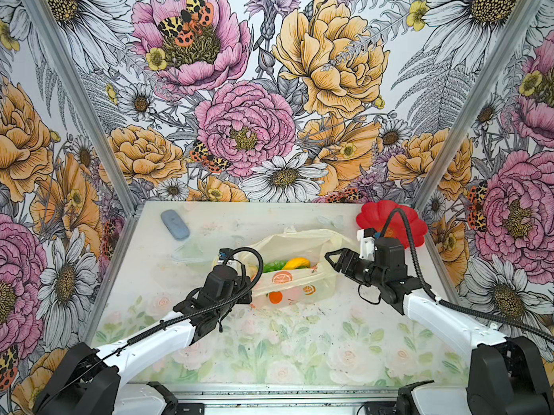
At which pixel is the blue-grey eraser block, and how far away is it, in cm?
(175, 226), 113.0 cm
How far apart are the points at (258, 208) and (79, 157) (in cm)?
65.5
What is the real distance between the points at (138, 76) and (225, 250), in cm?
58.7
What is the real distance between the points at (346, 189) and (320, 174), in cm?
14.1
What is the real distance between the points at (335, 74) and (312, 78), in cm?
6.8
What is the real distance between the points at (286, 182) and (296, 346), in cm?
61.9
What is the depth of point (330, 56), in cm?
85.2
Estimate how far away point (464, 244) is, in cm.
100.1
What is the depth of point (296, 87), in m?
0.917
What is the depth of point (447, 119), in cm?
99.5
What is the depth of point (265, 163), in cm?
112.6
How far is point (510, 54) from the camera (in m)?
0.808
